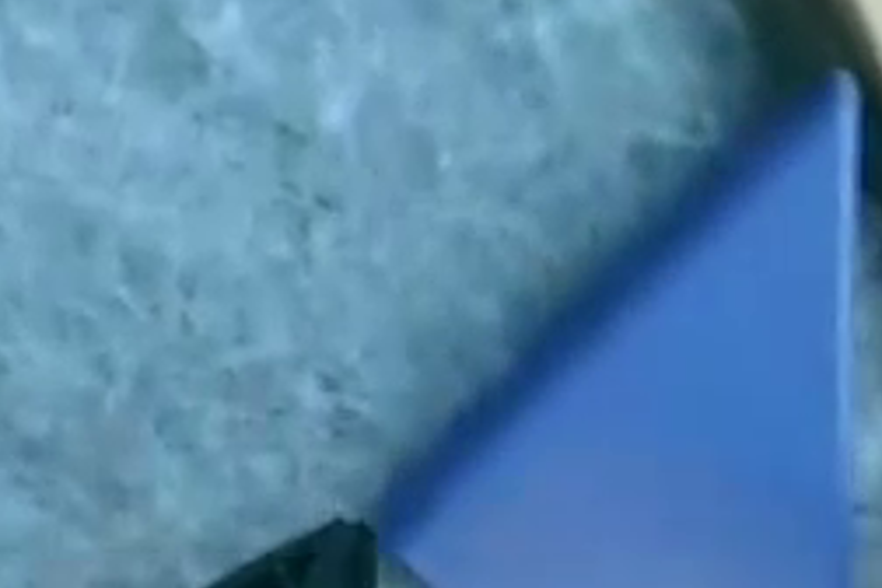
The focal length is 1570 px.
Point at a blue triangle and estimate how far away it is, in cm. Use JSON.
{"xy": [631, 516], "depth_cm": 11.2}
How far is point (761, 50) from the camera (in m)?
0.110
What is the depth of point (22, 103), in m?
0.111
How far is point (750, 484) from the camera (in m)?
0.111
